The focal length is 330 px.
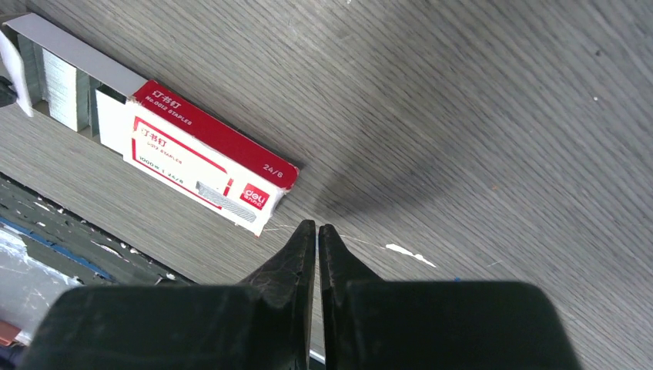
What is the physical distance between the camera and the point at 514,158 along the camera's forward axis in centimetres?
11.3

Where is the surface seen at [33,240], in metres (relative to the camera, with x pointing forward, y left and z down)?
(0.257, 0.225, 0.040)

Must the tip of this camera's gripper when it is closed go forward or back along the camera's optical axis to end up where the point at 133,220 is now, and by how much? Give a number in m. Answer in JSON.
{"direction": "forward", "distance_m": 0.057}

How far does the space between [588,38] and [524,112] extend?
24 millimetres

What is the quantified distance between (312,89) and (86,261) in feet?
0.850

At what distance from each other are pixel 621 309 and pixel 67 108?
0.828ft

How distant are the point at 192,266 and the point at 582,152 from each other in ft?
0.724

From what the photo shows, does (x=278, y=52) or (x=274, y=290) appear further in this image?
(x=278, y=52)

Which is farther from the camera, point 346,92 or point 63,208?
point 63,208

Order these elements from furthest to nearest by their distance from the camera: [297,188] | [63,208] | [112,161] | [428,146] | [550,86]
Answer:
[63,208], [112,161], [297,188], [428,146], [550,86]

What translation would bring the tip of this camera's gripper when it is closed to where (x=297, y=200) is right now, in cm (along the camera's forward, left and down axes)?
(0.5, 0.9, -1.3)

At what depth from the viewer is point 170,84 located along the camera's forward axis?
12.8 centimetres

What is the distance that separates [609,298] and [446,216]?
85mm

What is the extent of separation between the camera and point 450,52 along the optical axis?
0.312 ft

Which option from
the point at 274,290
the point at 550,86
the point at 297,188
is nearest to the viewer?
the point at 274,290

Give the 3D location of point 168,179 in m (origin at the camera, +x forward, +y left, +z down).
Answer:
(0.142, 0.066, -0.004)

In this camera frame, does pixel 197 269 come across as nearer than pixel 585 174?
No

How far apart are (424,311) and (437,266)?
0.456 feet

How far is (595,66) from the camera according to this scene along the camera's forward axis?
0.290 ft

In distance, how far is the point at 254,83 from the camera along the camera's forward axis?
0.389ft

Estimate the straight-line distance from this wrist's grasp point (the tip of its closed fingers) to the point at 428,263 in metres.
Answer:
0.059

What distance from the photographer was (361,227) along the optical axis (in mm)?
156

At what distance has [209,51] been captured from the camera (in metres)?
0.114

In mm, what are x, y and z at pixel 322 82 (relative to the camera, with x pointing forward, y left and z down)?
(112, 0, -36)

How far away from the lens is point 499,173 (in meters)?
0.118

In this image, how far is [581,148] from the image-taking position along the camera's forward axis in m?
0.104

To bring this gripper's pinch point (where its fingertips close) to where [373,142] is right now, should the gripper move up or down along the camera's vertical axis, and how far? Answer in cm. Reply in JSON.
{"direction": "up", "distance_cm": 3.5}
